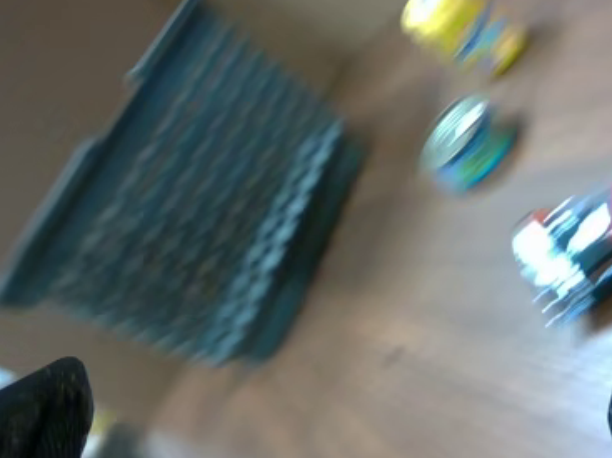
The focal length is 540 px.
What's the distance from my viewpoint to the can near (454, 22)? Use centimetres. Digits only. 47.3
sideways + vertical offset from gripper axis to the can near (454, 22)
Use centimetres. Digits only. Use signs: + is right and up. (+8.7, +0.6)
